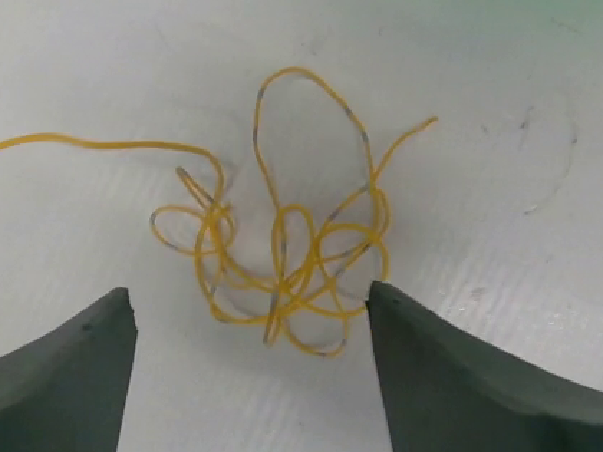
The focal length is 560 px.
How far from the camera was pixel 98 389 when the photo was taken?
0.11 meters

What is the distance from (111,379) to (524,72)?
0.540 feet

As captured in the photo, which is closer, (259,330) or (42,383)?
(42,383)

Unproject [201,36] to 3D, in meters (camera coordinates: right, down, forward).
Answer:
(-0.037, -0.070, 0.205)

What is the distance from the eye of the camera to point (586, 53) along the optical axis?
0.641 ft

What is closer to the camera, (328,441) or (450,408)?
(450,408)

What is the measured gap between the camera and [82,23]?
209 mm

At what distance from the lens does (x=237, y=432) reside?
0.20 metres

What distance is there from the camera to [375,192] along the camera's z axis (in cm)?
19.9

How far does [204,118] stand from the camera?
20.4 centimetres

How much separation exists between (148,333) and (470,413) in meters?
0.15

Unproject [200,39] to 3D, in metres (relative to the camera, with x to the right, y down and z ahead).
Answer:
(-0.038, -0.069, 0.205)

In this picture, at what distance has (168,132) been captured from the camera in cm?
20.5

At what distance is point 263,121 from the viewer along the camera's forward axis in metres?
0.20

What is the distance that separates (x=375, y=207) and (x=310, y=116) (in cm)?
4.0

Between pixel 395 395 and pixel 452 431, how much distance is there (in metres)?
0.04

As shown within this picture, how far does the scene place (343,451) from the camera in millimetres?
197

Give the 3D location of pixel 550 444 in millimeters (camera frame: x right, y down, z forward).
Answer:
(26, 23, 61)

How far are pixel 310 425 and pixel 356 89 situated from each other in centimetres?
12.0

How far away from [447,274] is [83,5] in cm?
16.8
